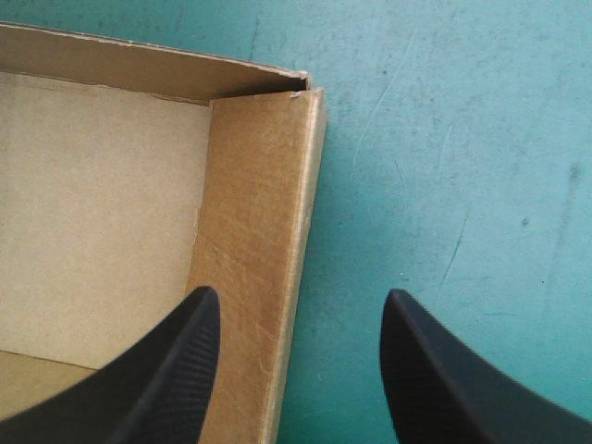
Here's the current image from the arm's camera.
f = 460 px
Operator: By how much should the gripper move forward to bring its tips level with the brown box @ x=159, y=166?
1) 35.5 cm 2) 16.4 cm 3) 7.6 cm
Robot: 2)
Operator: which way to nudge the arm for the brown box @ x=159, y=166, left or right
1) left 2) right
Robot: 1)
